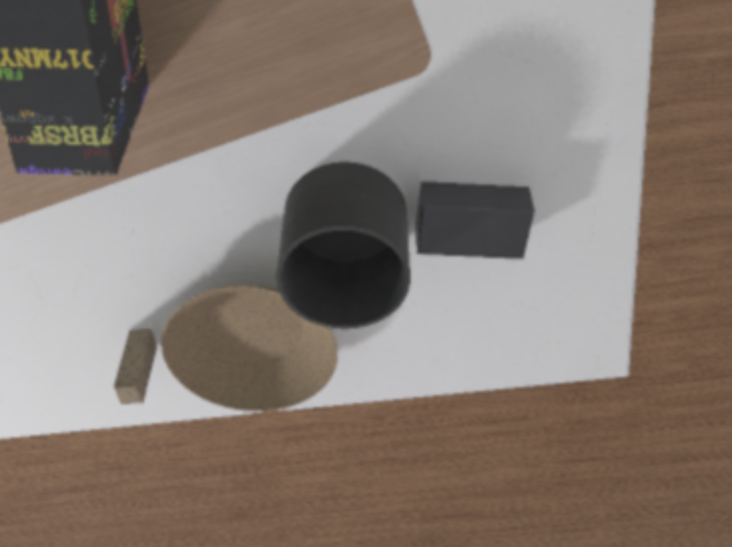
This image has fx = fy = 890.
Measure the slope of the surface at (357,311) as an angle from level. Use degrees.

90°

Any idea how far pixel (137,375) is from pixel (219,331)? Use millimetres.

59 mm

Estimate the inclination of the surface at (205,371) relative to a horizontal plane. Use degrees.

47°

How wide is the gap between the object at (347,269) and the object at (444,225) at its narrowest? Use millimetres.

5 mm

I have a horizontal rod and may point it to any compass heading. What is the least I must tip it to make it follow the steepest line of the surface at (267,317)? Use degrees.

0°

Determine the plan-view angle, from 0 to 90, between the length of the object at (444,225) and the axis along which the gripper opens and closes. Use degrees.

3°

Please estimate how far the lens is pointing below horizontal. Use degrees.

50°

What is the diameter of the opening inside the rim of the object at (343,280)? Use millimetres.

65 mm

